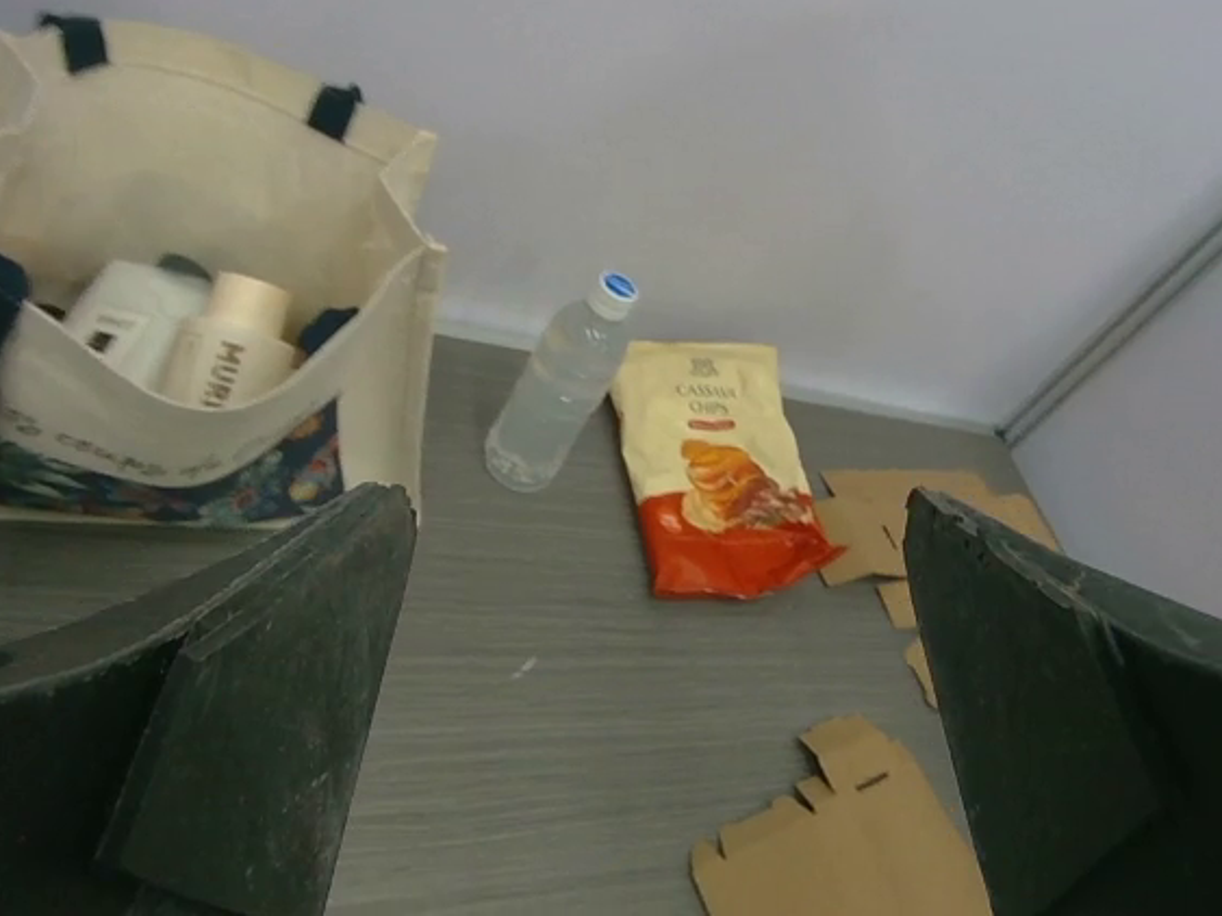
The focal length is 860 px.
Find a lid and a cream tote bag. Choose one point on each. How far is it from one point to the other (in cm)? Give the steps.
Lid: at (250, 302), depth ≈ 53.3 cm
Cream tote bag: at (135, 144), depth ≈ 54.3 cm
Gap in the image plane ≈ 13.1 cm
Depth gap = 54.3 − 53.3 = 1.0 cm
Total distance = √(gap in the image plane² + depth gap²) = √(13.1² + 1.0²) = 13.1 cm
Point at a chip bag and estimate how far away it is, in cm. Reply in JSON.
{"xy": [719, 480], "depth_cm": 77.9}
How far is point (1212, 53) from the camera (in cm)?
77.0
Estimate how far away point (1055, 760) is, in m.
0.091
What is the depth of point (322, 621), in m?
0.110
